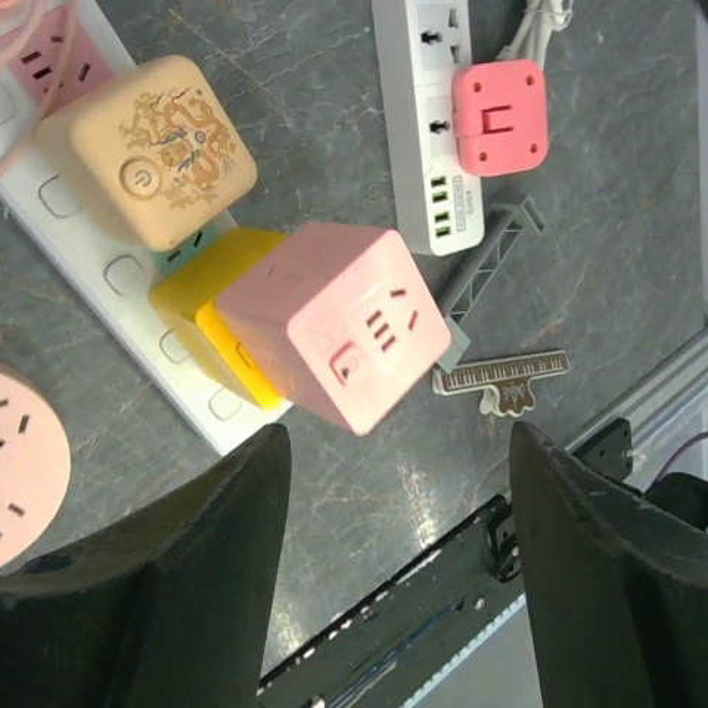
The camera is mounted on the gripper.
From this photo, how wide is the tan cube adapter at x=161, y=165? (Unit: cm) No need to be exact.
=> 6 cm
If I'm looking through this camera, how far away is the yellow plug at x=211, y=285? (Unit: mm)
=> 269 mm
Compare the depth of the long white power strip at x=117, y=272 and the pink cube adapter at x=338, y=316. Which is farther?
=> the long white power strip
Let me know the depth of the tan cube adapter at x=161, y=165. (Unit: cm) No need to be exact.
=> 23 cm
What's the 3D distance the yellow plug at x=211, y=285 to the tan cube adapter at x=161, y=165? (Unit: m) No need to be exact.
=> 0.05 m
